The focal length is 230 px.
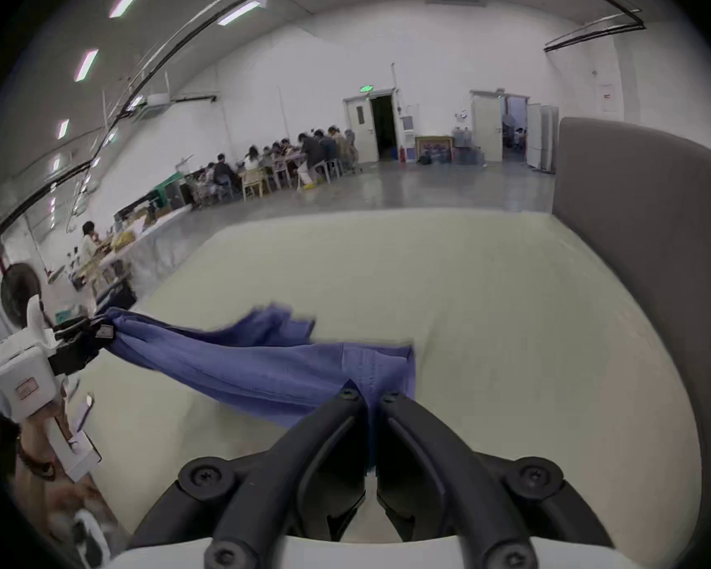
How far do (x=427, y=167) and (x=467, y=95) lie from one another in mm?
2627

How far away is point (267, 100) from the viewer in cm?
565.0

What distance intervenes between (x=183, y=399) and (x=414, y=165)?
20.796ft

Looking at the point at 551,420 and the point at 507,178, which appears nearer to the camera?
the point at 551,420

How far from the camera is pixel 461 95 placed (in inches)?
177.18

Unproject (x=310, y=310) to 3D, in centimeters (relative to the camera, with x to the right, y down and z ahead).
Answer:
(-11.2, 6.5, 57.7)

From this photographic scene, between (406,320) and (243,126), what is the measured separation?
8948 millimetres

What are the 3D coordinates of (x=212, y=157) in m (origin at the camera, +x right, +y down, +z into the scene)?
(-5.645, -4.879, 7.170)

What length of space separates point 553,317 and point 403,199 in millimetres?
3012

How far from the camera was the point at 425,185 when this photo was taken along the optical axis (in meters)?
3.694

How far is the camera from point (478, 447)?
0.252m

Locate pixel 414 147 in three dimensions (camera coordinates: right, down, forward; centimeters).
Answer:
(157.1, -376.3, 555.7)

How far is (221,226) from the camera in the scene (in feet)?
11.810

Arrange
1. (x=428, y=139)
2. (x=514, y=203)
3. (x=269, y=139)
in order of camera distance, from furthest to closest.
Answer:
(x=269, y=139) > (x=428, y=139) > (x=514, y=203)

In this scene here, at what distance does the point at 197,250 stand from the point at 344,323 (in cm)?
119.0

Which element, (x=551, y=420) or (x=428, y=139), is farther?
(x=428, y=139)

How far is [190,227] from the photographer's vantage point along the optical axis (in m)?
4.350

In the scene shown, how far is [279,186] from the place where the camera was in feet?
17.160

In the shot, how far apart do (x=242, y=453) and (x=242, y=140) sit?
908.6 centimetres

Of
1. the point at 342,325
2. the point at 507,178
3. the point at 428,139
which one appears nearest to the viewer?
the point at 342,325

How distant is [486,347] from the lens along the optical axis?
393mm

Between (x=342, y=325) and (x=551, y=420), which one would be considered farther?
(x=342, y=325)

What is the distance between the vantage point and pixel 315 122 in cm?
593.5
